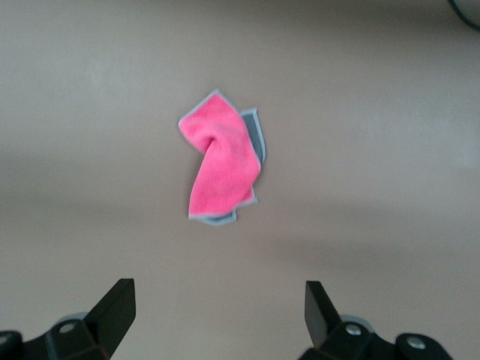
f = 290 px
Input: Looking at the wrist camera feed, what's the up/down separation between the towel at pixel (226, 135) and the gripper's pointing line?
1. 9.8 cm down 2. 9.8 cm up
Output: 2
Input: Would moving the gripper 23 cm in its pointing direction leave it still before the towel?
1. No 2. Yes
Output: 2
